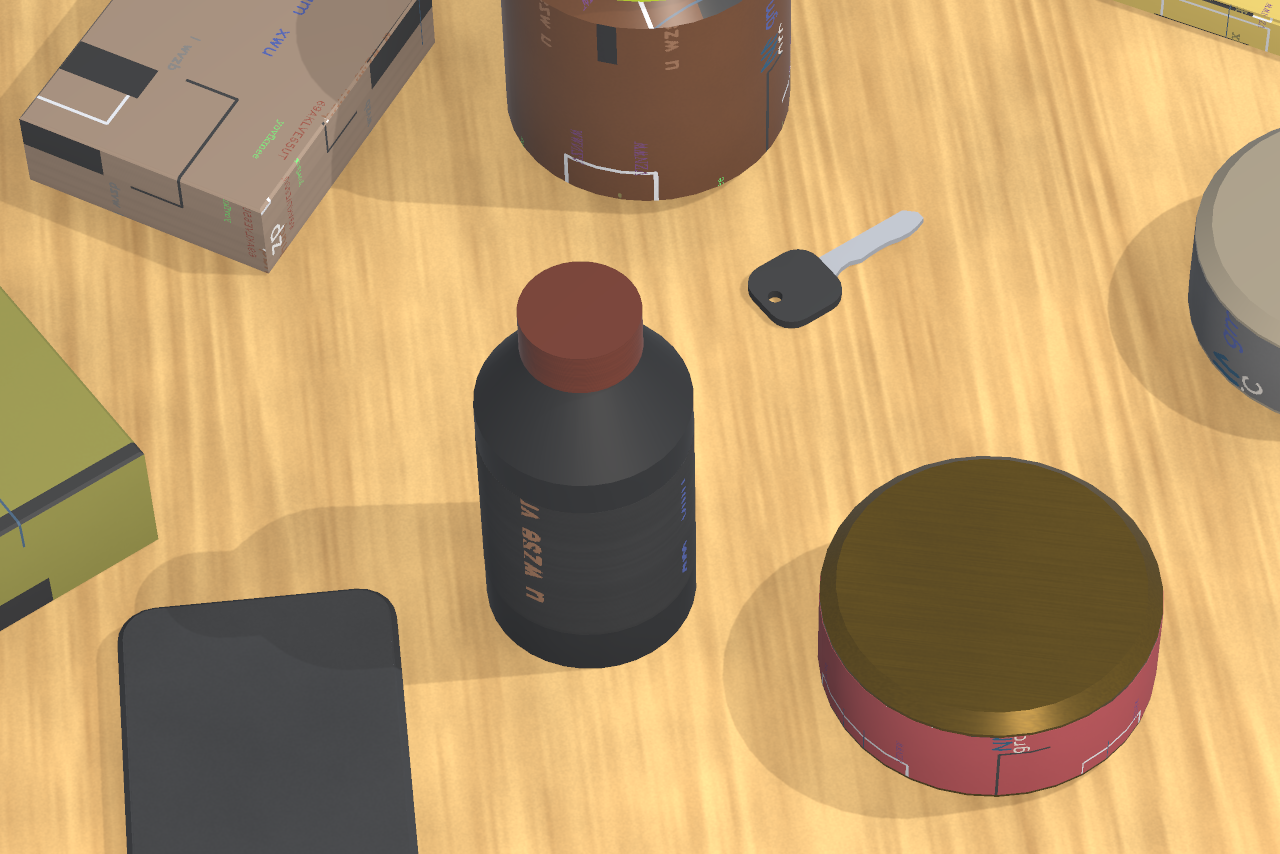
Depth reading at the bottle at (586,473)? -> 115.0 cm
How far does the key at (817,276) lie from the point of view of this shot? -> 128.5 cm
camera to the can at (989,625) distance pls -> 117.5 cm
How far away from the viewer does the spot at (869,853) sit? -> 117.7 cm
